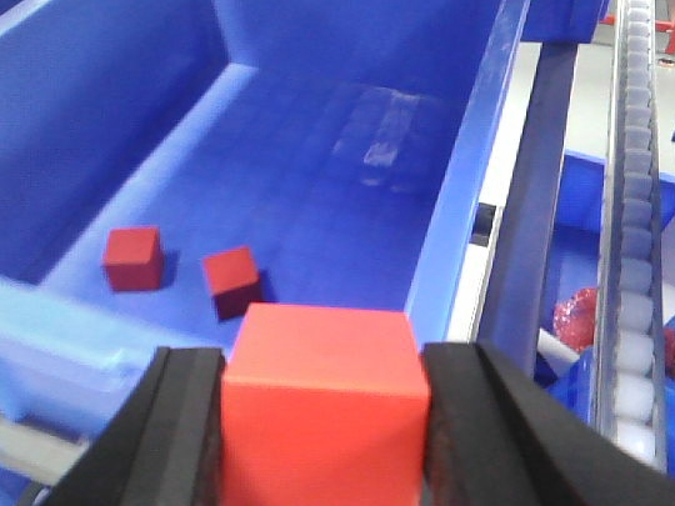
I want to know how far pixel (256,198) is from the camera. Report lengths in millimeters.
542
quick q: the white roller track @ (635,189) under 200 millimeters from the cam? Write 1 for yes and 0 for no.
0
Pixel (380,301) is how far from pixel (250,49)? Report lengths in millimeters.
353
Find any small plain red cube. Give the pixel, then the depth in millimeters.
(328,370), 100 millimeters
